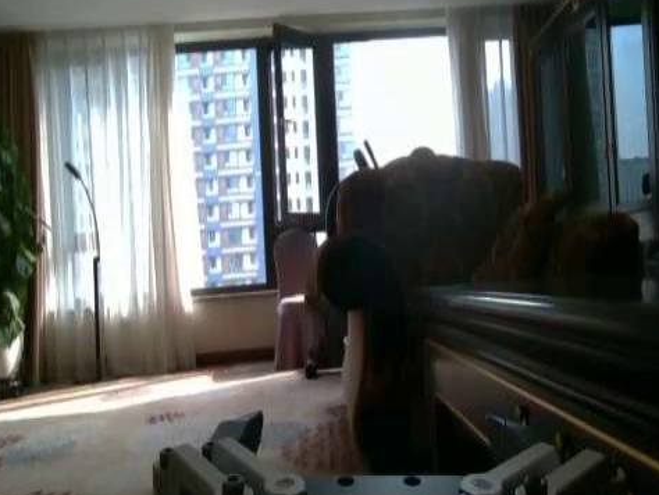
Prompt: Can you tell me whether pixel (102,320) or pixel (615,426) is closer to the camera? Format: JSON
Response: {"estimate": "pixel (615,426)"}

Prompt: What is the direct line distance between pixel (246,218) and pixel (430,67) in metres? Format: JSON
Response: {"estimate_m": 2.12}

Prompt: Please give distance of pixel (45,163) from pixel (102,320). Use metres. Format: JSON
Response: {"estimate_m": 1.15}

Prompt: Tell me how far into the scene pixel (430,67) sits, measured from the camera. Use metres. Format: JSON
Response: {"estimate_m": 4.51}

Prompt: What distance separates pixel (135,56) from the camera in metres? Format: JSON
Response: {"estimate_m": 4.18}

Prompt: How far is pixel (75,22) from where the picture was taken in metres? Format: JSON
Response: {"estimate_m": 4.05}

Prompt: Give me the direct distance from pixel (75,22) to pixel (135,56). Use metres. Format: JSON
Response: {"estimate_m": 0.50}

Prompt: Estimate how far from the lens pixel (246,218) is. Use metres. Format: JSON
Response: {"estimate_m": 4.35}

